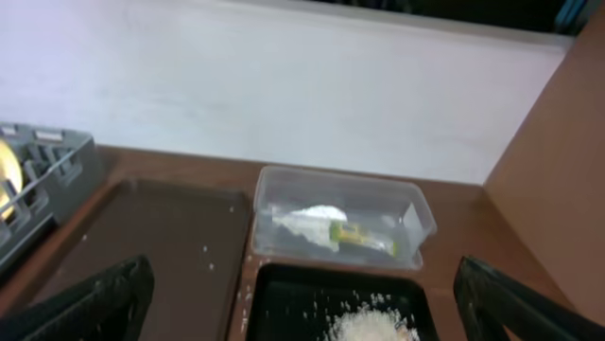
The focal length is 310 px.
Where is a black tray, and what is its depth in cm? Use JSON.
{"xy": [295, 288], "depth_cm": 50.7}
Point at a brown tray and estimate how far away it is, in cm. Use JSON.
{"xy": [173, 223], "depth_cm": 59.1}
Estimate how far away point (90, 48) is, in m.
0.64
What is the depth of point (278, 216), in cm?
61.8
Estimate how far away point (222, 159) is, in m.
0.79
